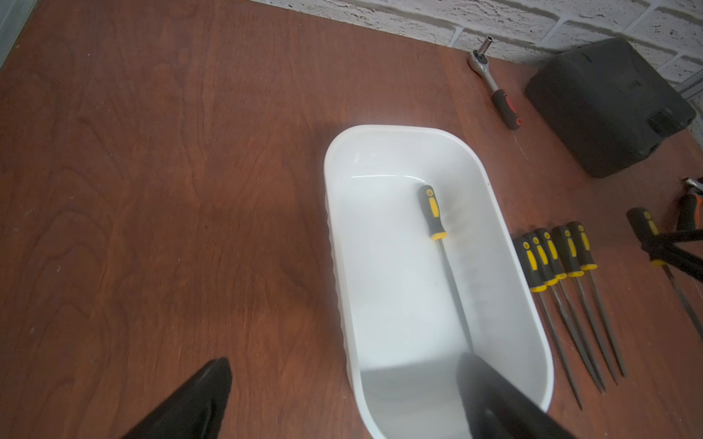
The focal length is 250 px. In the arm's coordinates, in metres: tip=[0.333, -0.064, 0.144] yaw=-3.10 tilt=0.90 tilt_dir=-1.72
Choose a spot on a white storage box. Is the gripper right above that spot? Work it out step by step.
White storage box: pixel (401, 328)
Spot straight below the gripper: (313, 346)
Offset right in the picture ≈ 0.085 m
Offset up in the picture ≈ 0.013 m
Picture right, in the arm's axes = (cos(yaw), sin(yaw)) = (cos(-3.10), sin(-3.10)) = (-0.999, -0.042)
Picture up, in the arm's axes = (-sin(yaw), cos(yaw)) = (0.042, -0.999)
Move = offset right × picture right + offset up × picture up = 0.085 × (-0.999, -0.042) + 0.013 × (0.042, -0.999) = (-0.084, -0.017) m
Goal = tip + move = (0.333, -0.064) + (-0.084, -0.017) = (0.249, -0.081) m
Distance to move = √((-0.084)² + (-0.017)²) = 0.086 m
Lined up (within 0.02 m)? 0.086 ≥ 0.02, so no
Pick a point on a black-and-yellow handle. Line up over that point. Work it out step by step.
Black-and-yellow handle: pixel (426, 192)
Spot straight below the gripper: (313, 346)
Offset right in the picture ≈ 0.124 m
Offset up in the picture ≈ 0.153 m
Picture right, in the arm's axes = (cos(yaw), sin(yaw)) = (cos(-3.10), sin(-3.10)) = (-0.999, -0.042)
Picture up, in the arm's axes = (-sin(yaw), cos(yaw)) = (0.042, -0.999)
Move = offset right × picture right + offset up × picture up = 0.124 × (-0.999, -0.042) + 0.153 × (0.042, -0.999) = (-0.117, -0.158) m
Goal = tip + move = (0.333, -0.064) + (-0.117, -0.158) = (0.216, -0.222) m
Distance to move = √((-0.117)² + (-0.158)²) = 0.197 m
Already lined up (within 0.02 m)? 0.197 ≥ 0.02, so no
